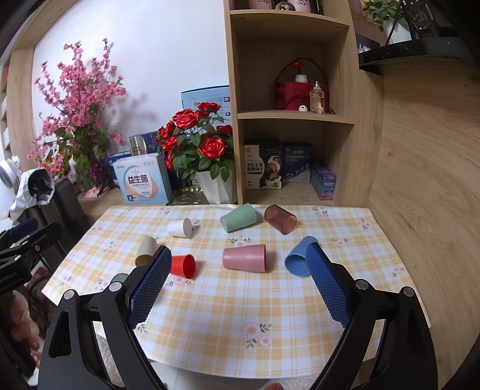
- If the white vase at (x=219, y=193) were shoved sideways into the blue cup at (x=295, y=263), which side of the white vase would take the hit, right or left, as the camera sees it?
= right
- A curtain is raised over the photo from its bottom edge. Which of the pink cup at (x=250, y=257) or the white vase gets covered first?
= the pink cup
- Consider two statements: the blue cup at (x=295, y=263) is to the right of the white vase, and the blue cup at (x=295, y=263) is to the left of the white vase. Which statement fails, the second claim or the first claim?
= the second claim
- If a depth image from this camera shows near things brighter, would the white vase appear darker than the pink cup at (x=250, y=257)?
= yes
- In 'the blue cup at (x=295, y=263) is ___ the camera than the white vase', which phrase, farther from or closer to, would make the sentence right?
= closer to
